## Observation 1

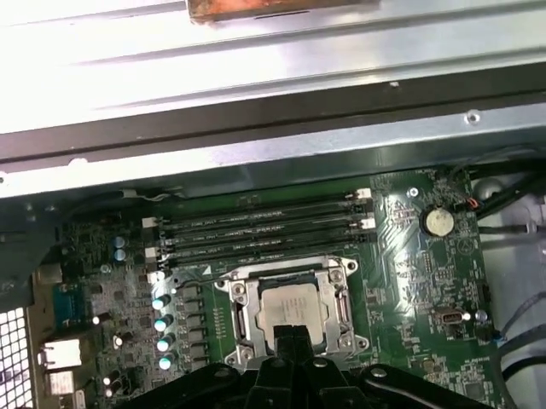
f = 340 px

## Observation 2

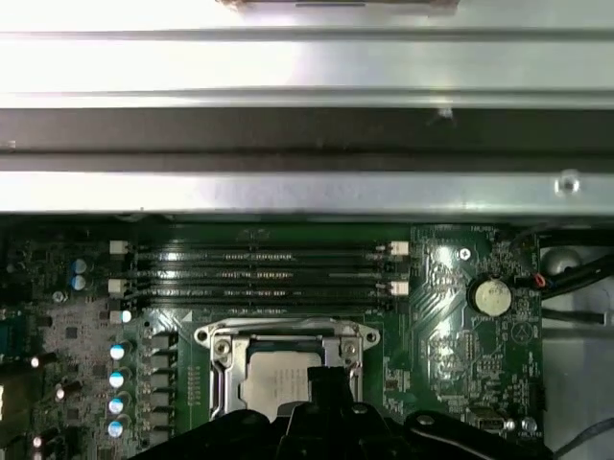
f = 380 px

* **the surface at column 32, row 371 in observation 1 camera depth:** 20.5 centimeters
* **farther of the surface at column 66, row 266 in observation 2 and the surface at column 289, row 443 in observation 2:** the surface at column 66, row 266 in observation 2
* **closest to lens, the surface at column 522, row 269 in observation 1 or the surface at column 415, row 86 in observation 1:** the surface at column 415, row 86 in observation 1
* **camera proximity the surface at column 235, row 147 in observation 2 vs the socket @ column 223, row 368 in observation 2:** the surface at column 235, row 147 in observation 2
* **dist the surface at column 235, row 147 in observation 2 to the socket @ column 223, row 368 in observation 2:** 17.1 centimeters
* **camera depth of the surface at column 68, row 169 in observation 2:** 6.6 centimeters
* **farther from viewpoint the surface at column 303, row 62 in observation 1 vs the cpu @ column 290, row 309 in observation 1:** the surface at column 303, row 62 in observation 1
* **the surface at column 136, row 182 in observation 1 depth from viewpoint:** 10.2 centimeters
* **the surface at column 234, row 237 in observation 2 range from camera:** 21.4 centimeters
